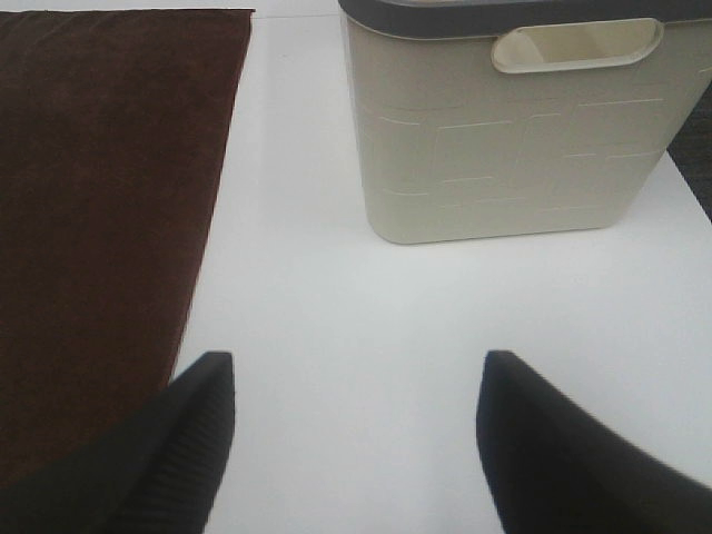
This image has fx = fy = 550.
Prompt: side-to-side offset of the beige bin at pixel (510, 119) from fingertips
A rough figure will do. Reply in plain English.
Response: That's 4 in right.

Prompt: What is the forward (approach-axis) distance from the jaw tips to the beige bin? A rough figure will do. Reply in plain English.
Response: 9 in from the fingertips.

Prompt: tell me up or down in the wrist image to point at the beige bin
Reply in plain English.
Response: It has to go up to point at the beige bin.

